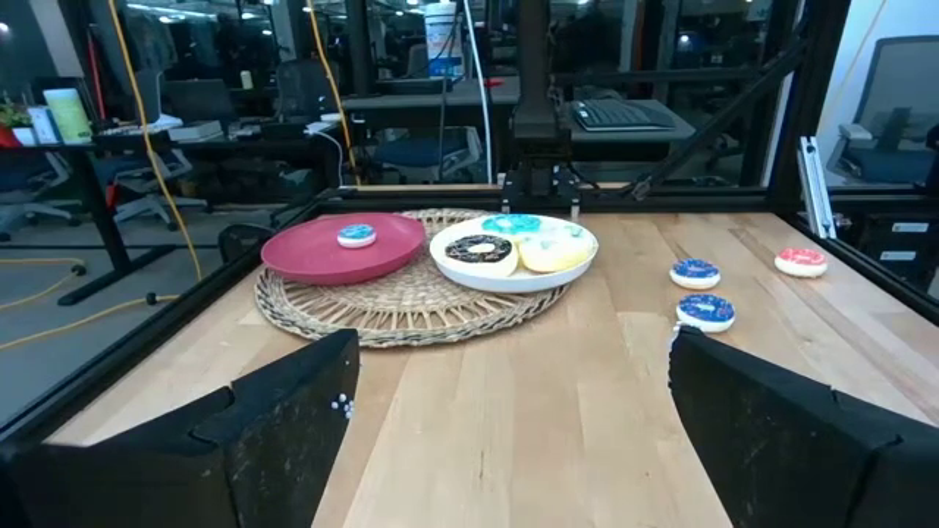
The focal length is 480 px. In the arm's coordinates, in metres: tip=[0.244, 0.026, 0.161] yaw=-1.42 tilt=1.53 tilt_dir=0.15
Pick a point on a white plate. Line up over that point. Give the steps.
White plate: at (525, 280)
Where the gripper would land: below the image
Gap right in the image ≈ 0.038 m
Gap up in the image ≈ 0.346 m
Image right, in the arm's axes = (cos(yaw), sin(yaw)) = (cos(-1.42), sin(-1.42)) = (0.150, -0.989)
Image up, in the arm's axes = (-sin(yaw), cos(yaw)) = (0.989, 0.150)
Move = gap right × image right + gap up × image up = 0.038 × (0.150, -0.989) + 0.346 × (0.989, 0.150) = (0.348, 0.014) m
Target = tip + move = (0.244, 0.026) + (0.348, 0.014) = (0.592, 0.040) m
Length of the move = √(0.348² + 0.014²) = 0.348 m
Lined up to begin with (within 0.02 m)? 0.348 ≥ 0.02, so no
